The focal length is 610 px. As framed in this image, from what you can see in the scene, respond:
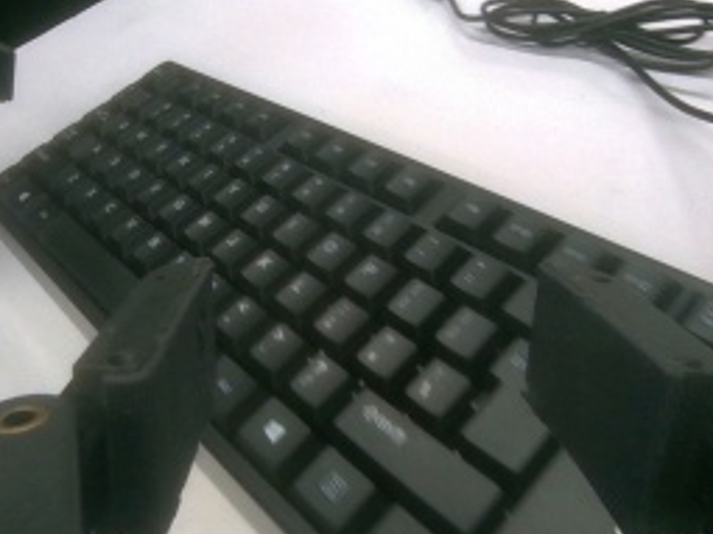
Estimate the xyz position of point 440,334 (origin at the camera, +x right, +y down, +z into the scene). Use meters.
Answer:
(0.024, 0.019, 0.179)

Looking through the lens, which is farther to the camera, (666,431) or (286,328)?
(286,328)

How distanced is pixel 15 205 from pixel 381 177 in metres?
0.174

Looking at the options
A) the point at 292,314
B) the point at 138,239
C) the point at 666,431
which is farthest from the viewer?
the point at 138,239

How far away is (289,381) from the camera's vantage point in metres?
0.179

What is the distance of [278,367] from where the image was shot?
0.597 ft

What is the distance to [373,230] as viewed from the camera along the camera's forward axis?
0.211 meters

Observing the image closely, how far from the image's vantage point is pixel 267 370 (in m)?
0.183

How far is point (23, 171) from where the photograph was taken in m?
0.292

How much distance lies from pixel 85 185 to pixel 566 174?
0.682 ft

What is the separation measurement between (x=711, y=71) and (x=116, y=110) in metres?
0.283

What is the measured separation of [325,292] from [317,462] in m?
0.057

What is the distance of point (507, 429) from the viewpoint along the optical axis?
15.7 centimetres

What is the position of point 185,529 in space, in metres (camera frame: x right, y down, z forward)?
(-0.050, 0.077, 0.175)

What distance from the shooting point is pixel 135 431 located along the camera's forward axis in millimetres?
69

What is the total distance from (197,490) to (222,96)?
0.189 metres

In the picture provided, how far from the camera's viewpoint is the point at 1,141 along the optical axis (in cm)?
35.3

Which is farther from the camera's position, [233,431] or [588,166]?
[588,166]

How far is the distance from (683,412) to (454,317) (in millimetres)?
116

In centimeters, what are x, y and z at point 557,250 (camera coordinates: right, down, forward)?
(6.1, -0.5, 19.0)

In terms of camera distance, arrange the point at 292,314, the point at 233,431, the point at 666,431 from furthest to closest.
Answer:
1. the point at 292,314
2. the point at 233,431
3. the point at 666,431

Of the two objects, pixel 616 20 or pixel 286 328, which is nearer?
pixel 286 328

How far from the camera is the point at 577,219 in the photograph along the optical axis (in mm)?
229
